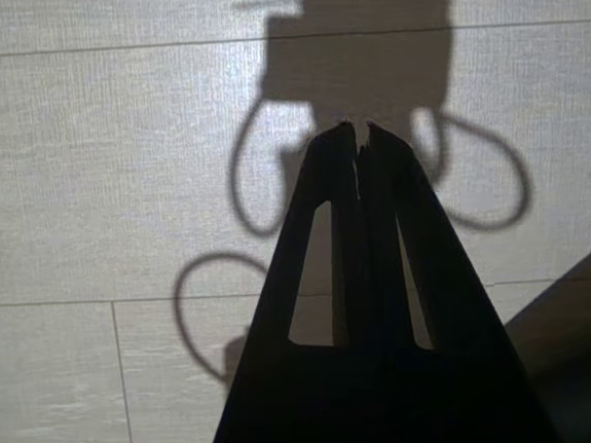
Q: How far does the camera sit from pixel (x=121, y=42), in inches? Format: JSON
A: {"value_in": 18.9}
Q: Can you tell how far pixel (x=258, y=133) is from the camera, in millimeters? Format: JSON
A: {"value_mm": 497}
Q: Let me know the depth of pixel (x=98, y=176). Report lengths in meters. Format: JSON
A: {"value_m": 0.511}
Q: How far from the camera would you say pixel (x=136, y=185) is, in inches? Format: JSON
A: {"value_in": 20.1}
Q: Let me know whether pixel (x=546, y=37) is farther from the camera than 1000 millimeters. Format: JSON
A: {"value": false}
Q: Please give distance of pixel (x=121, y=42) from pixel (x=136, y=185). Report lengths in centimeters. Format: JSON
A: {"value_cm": 10.7}
